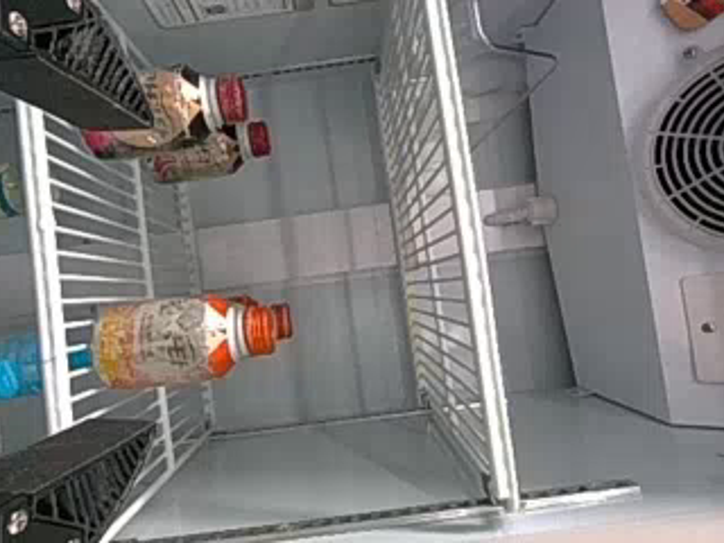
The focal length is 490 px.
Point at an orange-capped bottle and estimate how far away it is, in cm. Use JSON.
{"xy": [170, 345], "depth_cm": 35.5}
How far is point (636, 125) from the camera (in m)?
0.457
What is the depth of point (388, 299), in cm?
66.7
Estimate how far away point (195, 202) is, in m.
0.678
